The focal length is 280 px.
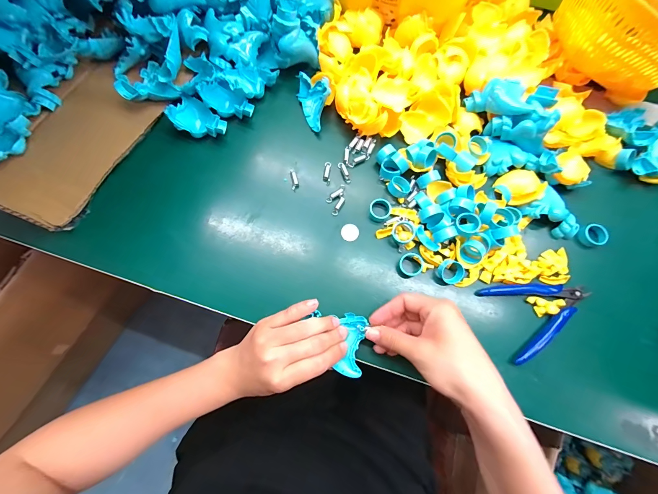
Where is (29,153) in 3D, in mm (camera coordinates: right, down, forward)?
(-367, -115, 347)

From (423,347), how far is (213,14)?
473 mm

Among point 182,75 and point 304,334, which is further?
point 182,75

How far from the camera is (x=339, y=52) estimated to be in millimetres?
382

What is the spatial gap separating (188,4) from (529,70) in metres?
0.432

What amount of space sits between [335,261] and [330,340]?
9.0cm

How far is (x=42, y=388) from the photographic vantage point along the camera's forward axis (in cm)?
71.6

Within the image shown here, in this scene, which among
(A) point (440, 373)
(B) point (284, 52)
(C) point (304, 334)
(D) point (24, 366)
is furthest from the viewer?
(D) point (24, 366)

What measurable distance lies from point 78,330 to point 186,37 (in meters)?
0.774

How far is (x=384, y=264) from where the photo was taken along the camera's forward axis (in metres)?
0.326

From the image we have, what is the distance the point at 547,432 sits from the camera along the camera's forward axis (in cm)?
38.3

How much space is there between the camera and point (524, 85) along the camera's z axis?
1.124ft

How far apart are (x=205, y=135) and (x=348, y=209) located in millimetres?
203

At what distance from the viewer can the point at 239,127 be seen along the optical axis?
372 mm

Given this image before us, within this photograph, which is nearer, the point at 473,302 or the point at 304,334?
the point at 304,334

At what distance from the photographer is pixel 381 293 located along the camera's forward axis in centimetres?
31.9

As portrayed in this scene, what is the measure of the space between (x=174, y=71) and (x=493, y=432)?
49.9cm

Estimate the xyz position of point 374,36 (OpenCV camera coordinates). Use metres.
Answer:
(0.062, -0.288, 0.389)

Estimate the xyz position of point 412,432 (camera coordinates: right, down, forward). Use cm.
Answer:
(11.1, 24.8, 37.9)

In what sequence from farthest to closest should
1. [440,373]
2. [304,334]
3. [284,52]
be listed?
[284,52] → [304,334] → [440,373]

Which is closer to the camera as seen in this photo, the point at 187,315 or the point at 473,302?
the point at 473,302

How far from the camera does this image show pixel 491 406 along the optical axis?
0.688ft

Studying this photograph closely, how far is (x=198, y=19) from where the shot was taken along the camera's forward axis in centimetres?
38.6
